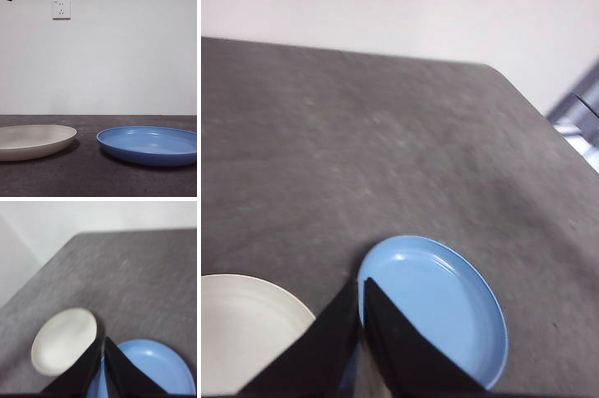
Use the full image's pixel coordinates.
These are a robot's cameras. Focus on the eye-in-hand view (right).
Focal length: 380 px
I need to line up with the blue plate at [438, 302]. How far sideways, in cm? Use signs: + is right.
9.6
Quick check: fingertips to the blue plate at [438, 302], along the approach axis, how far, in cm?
29.6
